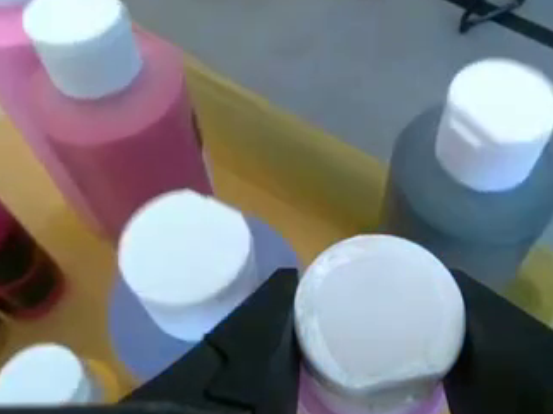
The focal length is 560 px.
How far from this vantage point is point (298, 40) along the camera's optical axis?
1.591 metres

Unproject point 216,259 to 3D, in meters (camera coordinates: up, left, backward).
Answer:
(-0.011, 0.012, -0.115)

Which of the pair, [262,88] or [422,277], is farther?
[262,88]

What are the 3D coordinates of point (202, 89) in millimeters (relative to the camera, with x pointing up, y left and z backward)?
(59, 36, -281)

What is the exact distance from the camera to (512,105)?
0.428 feet

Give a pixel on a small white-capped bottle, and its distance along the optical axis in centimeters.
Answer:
(379, 315), 8.5 centimeters

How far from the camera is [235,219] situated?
119 millimetres

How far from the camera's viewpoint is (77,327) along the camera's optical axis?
0.922ft

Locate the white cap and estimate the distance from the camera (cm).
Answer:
[367, 411], 9.0 cm

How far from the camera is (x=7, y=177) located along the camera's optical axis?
33.2 centimetres

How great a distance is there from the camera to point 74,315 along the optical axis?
28.5cm

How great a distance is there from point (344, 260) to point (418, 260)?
0.039 ft

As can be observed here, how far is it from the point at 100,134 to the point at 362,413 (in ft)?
0.380

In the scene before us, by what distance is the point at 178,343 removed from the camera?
0.424 ft

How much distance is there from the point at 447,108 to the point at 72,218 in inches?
9.36

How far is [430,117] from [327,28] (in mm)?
1537

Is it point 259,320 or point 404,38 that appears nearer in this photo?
point 259,320

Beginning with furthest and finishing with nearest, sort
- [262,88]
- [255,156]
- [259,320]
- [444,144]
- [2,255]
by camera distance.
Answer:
1. [262,88]
2. [255,156]
3. [2,255]
4. [444,144]
5. [259,320]

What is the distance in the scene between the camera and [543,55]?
59.14 inches
